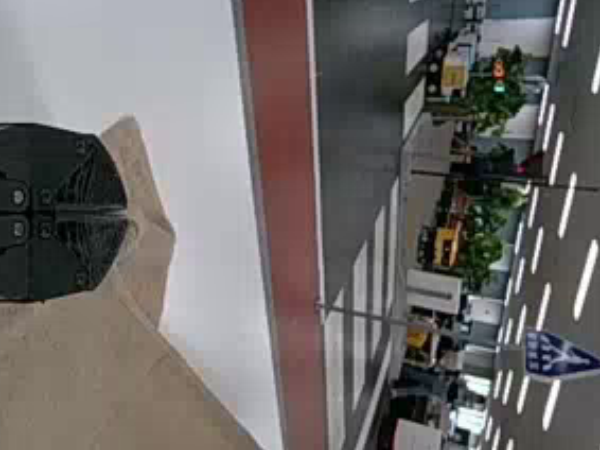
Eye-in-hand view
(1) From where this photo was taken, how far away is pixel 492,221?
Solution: Around 13362 mm
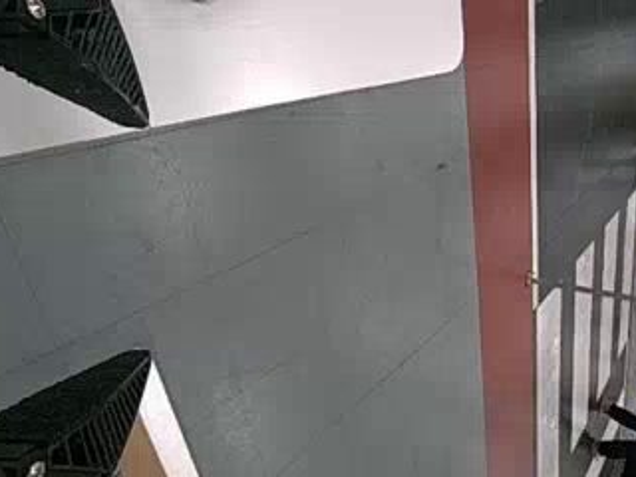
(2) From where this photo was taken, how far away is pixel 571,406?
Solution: Around 4288 mm
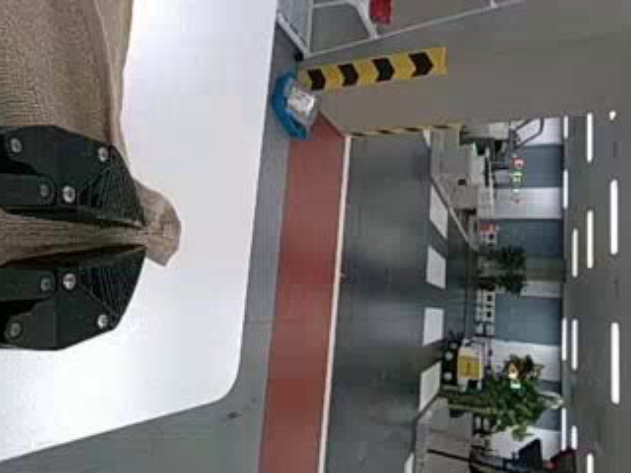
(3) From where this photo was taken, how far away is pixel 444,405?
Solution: Around 7881 mm
